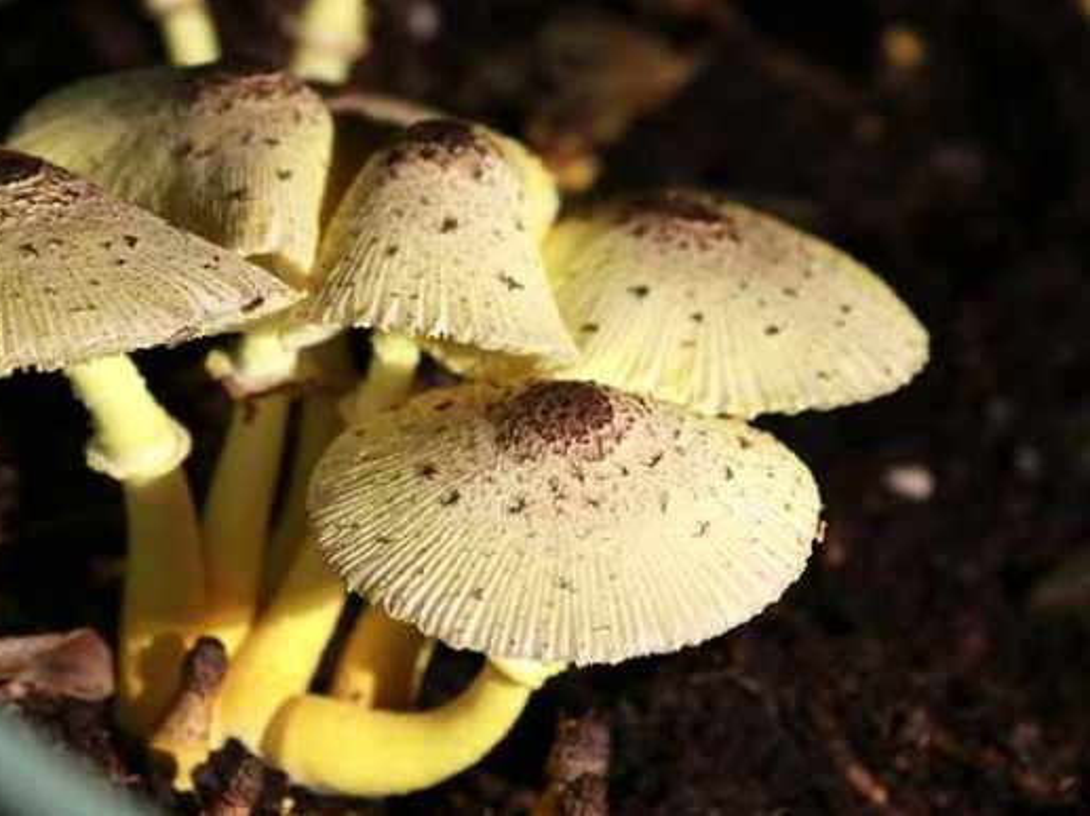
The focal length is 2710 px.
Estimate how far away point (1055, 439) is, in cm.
30.7
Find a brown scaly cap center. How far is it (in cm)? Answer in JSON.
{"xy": [555, 422], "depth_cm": 20.7}
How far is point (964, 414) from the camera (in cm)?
30.7
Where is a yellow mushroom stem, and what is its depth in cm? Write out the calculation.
Location: (304, 587)
Edges: (245, 743), (405, 338)
Apparent size = sqrt((405 - 245)**2 + (743 - 338)**2) = 435 px
Real size ~ 3.7 cm
Depth = focal length * real size / apparent size = 2710 * 3.7 / 435 = 23.1 cm
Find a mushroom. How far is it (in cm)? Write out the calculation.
Location: (401, 289)
Edges: (254, 745), (477, 129)
Apparent size = sqrt((477 - 254)**2 + (745 - 129)**2) = 655 px
Real size ~ 5.2 cm
Depth = focal length * real size / apparent size = 2710 * 5.2 / 655 = 21.5 cm
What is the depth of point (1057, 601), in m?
0.284
